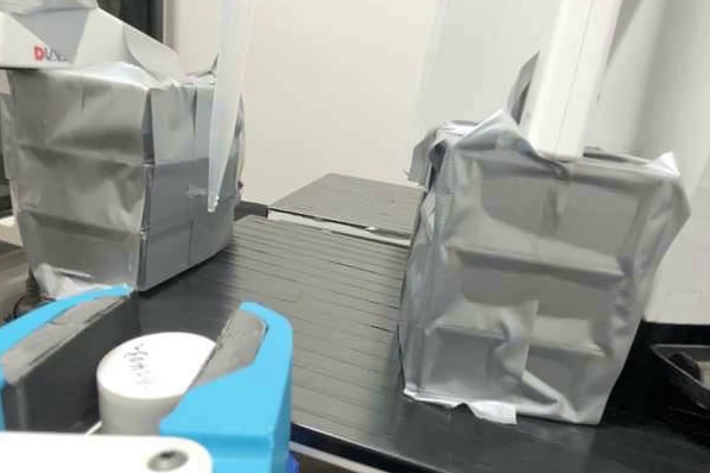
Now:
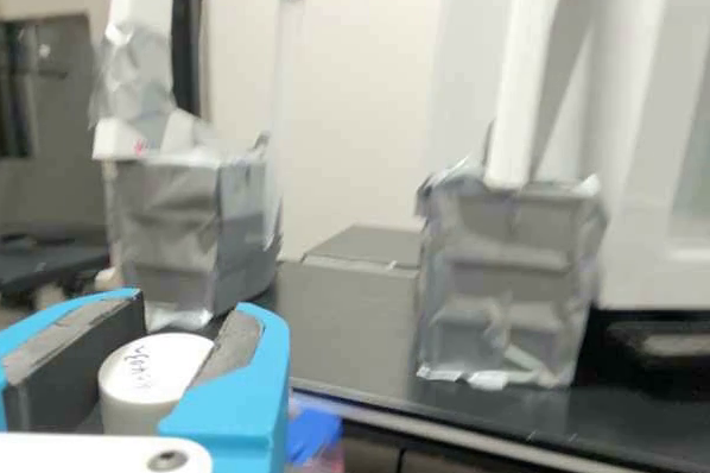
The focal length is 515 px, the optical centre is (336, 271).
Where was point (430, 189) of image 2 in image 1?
[442, 149]
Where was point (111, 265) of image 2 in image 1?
[11, 212]
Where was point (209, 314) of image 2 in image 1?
[135, 287]
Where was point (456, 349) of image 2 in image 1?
[456, 367]
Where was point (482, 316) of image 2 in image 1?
[496, 330]
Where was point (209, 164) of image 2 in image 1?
[139, 85]
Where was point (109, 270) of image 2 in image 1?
[8, 219]
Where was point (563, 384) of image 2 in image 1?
[588, 421]
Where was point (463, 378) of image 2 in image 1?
[463, 403]
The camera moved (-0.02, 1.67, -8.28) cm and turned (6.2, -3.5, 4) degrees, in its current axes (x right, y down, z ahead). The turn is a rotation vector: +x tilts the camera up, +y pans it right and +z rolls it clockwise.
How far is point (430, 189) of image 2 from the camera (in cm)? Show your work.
In image 1: (442, 149)
Lens distortion: small
With the camera's turn undone = (442, 149) rotated by (-6.2, 3.5, -4) degrees = (466, 197)
Disparity in x = 466 - 430 = 36 px
Pixels from centre = 466 - 336 = 130 px
Depth = (focal length · move right - pixels from centre · move ahead) / disparity = (515 · (-0.02) - 130 · (-8.28)) / 36 = (-10.3 - (-1076.4)) / 36 = 1066.1 / 36 = 29.6 cm
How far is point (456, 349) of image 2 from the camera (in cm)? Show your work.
In image 1: (456, 367)
Lens distortion: small
With the camera's turn undone = (456, 367) rotated by (-6.2, 3.5, -4) degrees = (502, 418)
Disparity in y = 418 - 349 = 69 px
Pixels from centre = 418 - 271 = 147 px
Depth = (focal length · move down - pixels from centre · move ahead) / disparity = (515 · 1.67 - 147 · (-8.28)) / 69 = (860.05 - (-1217.16)) / 69 = 2077.21 / 69 = 30.1 cm
